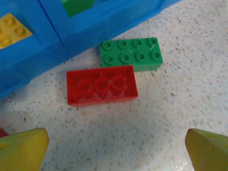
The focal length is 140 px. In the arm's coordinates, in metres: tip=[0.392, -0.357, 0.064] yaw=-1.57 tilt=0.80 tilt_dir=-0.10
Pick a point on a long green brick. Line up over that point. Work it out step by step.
Long green brick: at (131, 54)
Going straight down, the gripper lands at: (111, 134)
Error right in the image ≈ 0.018 m
Error up in the image ≈ 0.079 m
Image right, in the arm's axes = (cos(yaw), sin(yaw)) = (cos(-1.57), sin(-1.57)) = (0.001, -1.000)
Image up, in the arm's axes = (-sin(yaw), cos(yaw)) = (1.000, 0.001)
Move = error right × image right + error up × image up = 0.018 × (0.001, -1.000) + 0.079 × (1.000, 0.001) = (0.079, -0.018) m
Target = tip + move = (0.392, -0.357) + (0.079, -0.018) = (0.471, -0.375) m
Length of the move = √(0.079² + (-0.018)²) = 0.081 m
Lined up before the move (within 0.02 m)? 0.081 ≥ 0.02, so no
